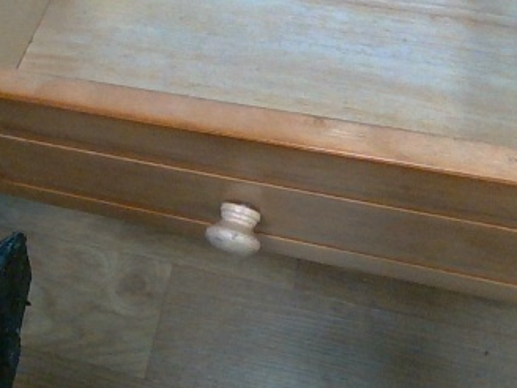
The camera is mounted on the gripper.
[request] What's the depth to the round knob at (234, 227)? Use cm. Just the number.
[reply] 27.5
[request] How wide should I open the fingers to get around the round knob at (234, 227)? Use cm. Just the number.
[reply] 2.1
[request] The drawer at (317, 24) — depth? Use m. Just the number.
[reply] 0.368
